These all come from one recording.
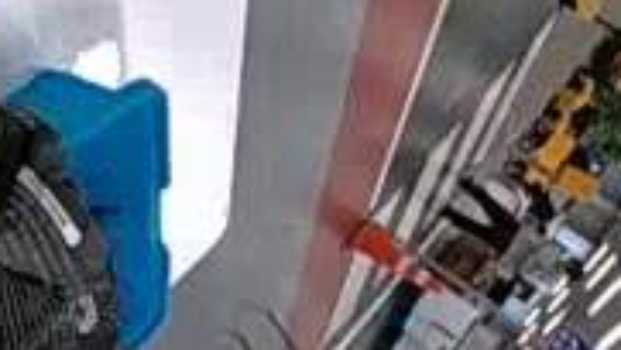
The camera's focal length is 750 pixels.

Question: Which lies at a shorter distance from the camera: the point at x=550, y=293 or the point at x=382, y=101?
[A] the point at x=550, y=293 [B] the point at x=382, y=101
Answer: B

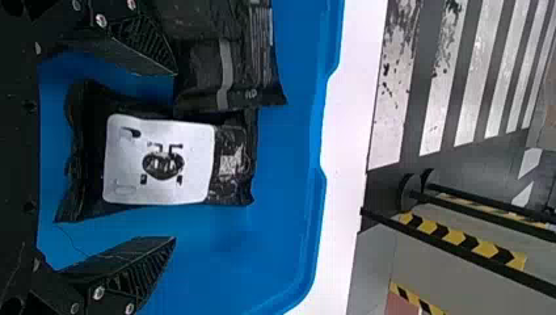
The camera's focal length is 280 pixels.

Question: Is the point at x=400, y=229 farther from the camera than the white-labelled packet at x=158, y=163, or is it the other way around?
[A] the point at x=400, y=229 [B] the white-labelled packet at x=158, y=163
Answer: A

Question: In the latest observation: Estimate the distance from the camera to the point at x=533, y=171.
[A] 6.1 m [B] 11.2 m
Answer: A

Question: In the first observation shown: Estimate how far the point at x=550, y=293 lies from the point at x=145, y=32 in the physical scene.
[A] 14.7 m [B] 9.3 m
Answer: B

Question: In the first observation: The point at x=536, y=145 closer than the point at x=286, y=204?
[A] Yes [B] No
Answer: B

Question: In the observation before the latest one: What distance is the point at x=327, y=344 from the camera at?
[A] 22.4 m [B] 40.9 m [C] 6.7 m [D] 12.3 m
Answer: C

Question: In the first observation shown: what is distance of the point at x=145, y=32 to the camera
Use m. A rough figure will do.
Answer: 0.6 m

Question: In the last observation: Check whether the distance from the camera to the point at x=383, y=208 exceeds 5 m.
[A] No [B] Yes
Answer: A

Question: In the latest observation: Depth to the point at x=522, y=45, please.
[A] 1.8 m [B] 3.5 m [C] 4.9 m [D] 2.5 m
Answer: B

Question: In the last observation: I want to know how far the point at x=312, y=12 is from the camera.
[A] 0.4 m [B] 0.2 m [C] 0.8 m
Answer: B

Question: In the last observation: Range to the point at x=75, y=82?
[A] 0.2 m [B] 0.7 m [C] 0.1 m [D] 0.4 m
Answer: A

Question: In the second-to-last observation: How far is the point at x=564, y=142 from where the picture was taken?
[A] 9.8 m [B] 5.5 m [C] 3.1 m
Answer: A

